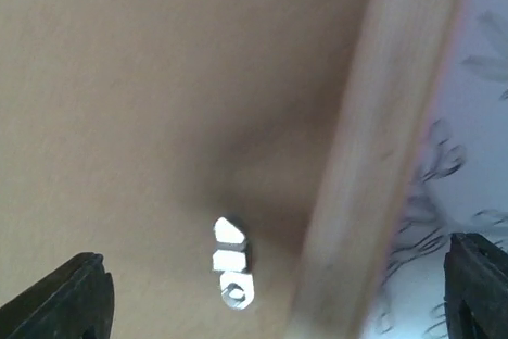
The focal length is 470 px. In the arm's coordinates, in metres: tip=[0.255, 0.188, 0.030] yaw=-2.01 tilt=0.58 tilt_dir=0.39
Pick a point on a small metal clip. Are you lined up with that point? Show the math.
Small metal clip: at (232, 262)
Spot straight below the gripper: (289, 251)
Gap right in the image ≈ -0.015 m
Gap up in the image ≈ -0.005 m
Image right, in the arm's axes = (cos(yaw), sin(yaw)) = (cos(-2.01), sin(-2.01)) = (-0.425, -0.905)
Image up, in the arm's axes = (-sin(yaw), cos(yaw)) = (0.905, -0.425)
Move = gap right × image right + gap up × image up = -0.015 × (-0.425, -0.905) + (-0.005) × (0.905, -0.425) = (0.002, 0.016) m
Target = tip + move = (0.255, 0.188) + (0.002, 0.016) = (0.257, 0.204) m
Distance to move = √(0.002² + 0.016²) = 0.016 m
Lined up (within 0.02 m)? 0.016 < 0.02, so yes
